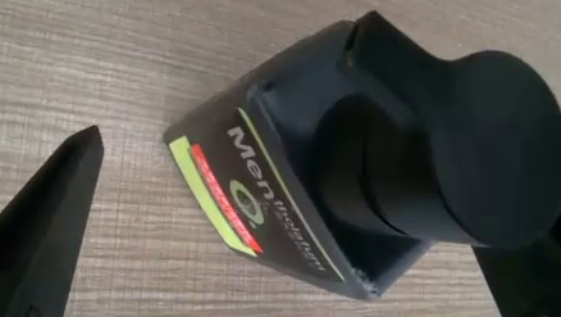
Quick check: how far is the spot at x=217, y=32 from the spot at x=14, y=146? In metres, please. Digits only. 0.103
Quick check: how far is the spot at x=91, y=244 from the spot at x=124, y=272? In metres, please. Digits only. 0.018
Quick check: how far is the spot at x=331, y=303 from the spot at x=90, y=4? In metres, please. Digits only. 0.181
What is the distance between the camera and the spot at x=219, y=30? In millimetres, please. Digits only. 199
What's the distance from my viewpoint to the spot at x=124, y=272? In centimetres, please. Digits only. 16.9
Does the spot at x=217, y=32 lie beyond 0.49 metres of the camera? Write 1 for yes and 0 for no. 0
